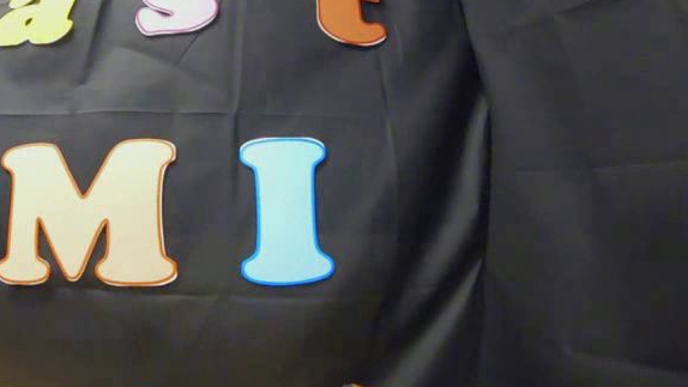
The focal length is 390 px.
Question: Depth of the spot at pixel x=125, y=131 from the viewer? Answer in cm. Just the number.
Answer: 65

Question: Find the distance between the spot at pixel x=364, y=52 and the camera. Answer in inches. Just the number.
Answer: 34

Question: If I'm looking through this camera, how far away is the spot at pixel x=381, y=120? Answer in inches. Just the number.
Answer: 33

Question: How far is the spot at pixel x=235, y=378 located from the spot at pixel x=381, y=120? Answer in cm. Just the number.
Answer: 67

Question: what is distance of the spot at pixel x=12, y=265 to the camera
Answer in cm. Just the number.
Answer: 51

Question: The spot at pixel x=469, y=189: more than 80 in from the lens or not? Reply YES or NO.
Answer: NO.

